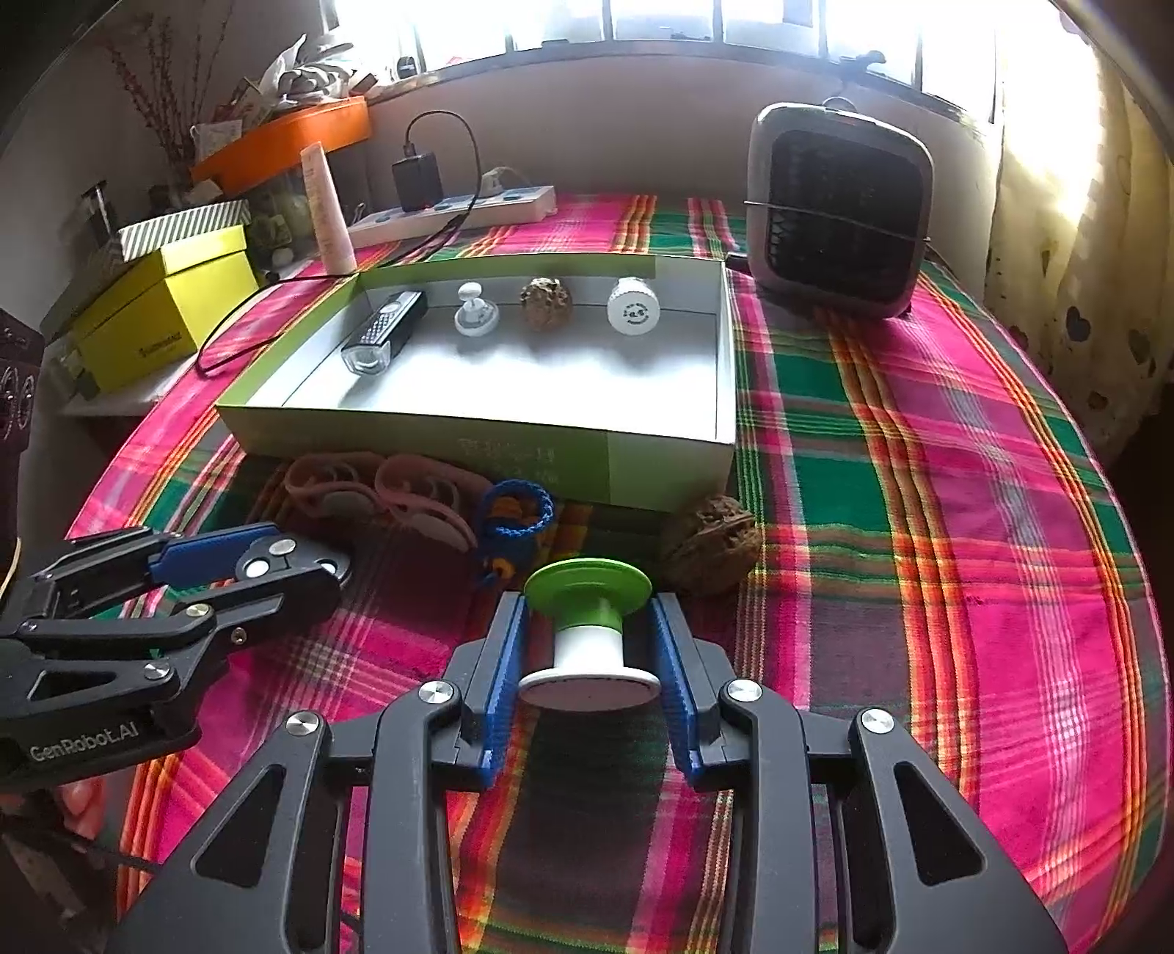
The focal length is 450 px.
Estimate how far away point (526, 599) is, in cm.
11.4
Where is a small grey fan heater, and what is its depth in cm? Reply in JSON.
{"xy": [836, 213], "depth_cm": 19.3}
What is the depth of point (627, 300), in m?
0.209
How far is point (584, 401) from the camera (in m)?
0.194
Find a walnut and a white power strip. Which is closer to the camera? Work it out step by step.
Walnut: at (711, 542), depth ~ 12.1 cm
White power strip: at (511, 210), depth ~ 38.5 cm
Compare the depths: 12.1 < 38.5
Closer to the camera: walnut
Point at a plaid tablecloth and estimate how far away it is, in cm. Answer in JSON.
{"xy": [917, 455], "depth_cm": 16.1}
